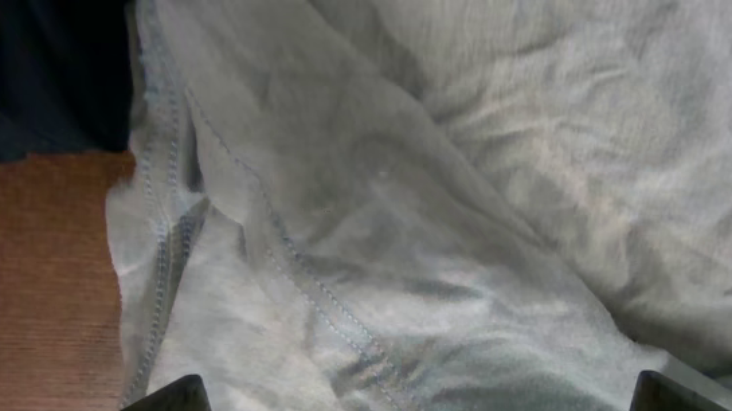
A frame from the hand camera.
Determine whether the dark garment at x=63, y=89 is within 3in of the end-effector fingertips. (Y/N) N
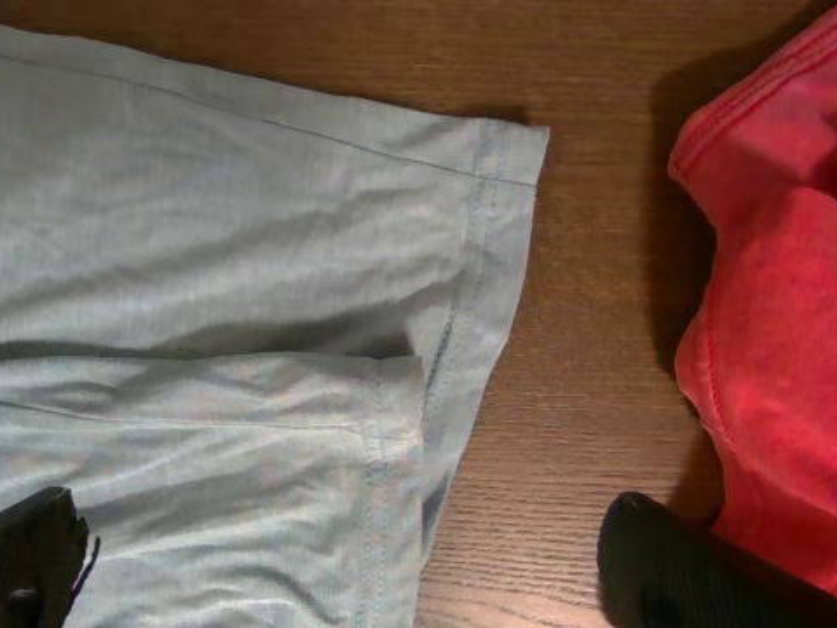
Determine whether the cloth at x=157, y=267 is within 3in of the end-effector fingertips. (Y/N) N
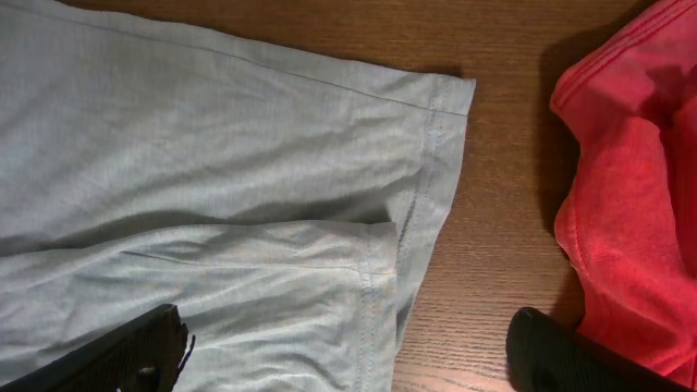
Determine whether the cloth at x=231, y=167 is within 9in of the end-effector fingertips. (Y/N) Y
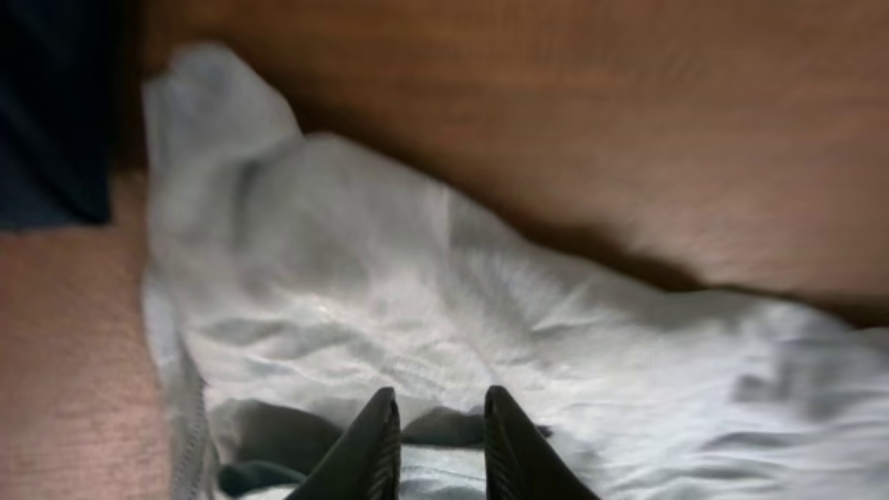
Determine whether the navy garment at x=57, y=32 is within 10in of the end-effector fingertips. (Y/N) Y
